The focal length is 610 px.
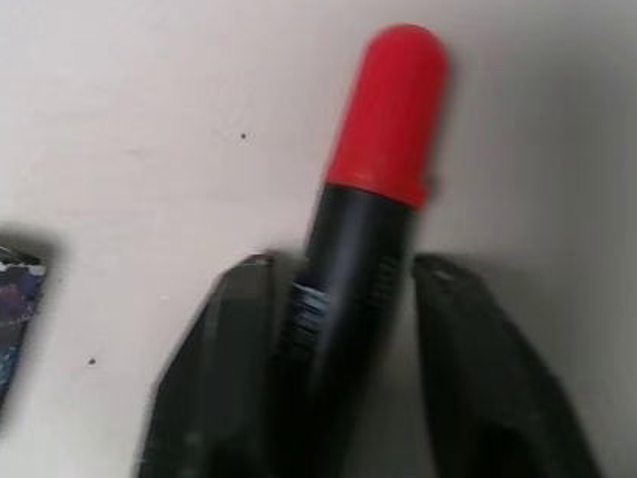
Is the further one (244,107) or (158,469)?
(244,107)

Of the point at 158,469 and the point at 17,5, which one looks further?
the point at 17,5

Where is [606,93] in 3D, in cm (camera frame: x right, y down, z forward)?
(5.7, -2.9, 12.3)

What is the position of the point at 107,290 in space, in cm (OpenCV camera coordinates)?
(-4.4, 1.1, 12.5)

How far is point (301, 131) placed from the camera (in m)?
0.125

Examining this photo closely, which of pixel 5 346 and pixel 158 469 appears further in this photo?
pixel 5 346

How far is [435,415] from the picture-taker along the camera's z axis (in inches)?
4.03

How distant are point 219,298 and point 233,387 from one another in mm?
20

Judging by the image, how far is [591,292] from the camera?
0.402ft

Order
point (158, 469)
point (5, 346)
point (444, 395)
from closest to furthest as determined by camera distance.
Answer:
point (158, 469) → point (444, 395) → point (5, 346)

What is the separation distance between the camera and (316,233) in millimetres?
113

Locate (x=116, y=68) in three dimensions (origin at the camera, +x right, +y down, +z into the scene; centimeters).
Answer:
(-4.2, -3.6, 12.6)

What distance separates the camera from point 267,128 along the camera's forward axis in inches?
4.91

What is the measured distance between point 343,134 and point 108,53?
0.054m

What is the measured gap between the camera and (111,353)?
12.5 cm

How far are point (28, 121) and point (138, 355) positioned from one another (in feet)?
0.179

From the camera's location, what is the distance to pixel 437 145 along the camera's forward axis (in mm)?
124

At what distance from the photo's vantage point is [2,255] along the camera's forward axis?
114 mm

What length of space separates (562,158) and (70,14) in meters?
0.106

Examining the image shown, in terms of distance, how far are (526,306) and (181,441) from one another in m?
0.076

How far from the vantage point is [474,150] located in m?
0.124

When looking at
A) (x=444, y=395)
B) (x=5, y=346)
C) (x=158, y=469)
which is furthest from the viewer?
(x=5, y=346)
